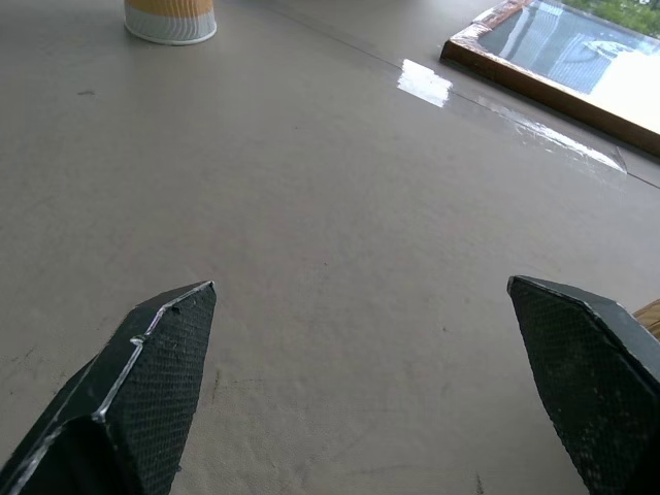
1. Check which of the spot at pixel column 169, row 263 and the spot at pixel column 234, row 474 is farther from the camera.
spot at pixel column 169, row 263
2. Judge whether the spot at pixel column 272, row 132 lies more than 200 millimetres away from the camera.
yep
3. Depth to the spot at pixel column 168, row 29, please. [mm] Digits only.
288
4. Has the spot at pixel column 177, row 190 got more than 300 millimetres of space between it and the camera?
nope
